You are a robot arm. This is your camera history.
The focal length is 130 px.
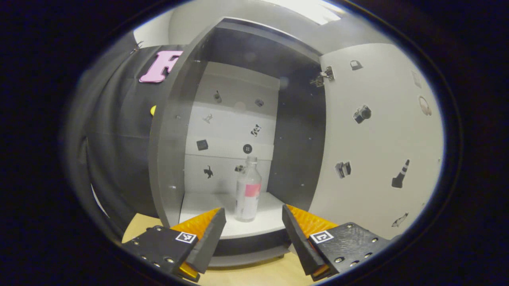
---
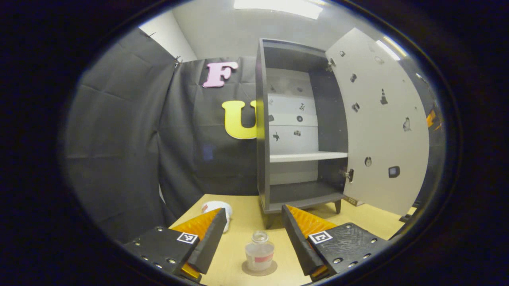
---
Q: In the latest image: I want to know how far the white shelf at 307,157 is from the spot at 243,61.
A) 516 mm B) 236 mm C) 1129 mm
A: C) 1129 mm
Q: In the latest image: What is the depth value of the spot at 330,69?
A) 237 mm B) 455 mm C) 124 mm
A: B) 455 mm
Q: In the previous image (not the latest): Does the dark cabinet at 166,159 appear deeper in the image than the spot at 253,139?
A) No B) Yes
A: A) No
